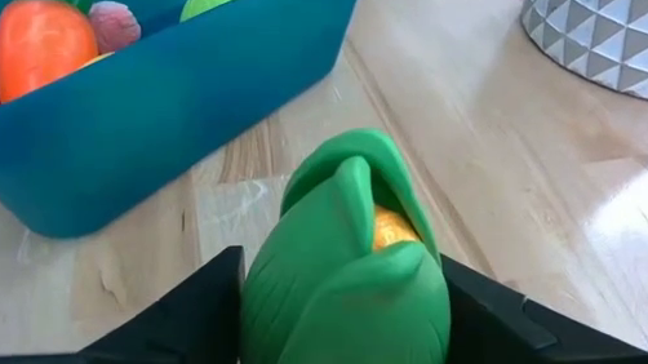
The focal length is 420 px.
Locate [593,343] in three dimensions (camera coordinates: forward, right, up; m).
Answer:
(0.063, 0.040, -0.024)

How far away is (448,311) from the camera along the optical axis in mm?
78

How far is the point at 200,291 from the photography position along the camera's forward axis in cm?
7.6

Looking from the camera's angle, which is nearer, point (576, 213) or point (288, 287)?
point (288, 287)

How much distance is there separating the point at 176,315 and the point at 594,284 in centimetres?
15.6

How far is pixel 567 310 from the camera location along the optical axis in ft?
0.496

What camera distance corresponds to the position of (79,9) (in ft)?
0.583

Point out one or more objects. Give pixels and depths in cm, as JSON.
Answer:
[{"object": "small toy corn", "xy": [346, 284], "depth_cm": 6.8}, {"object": "orange carrot", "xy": [38, 40], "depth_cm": 15.0}]

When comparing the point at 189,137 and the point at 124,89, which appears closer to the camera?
the point at 124,89

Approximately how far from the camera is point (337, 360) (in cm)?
7.0

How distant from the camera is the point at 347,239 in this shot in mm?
73

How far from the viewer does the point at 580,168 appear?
7.90 inches

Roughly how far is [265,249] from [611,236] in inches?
6.17

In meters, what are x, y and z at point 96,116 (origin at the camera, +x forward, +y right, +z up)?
(0.118, -0.066, 0.019)

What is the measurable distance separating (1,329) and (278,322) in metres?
0.104

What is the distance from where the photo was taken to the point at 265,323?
77 mm

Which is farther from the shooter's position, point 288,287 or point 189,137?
point 189,137

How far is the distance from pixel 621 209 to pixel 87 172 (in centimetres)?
21.1
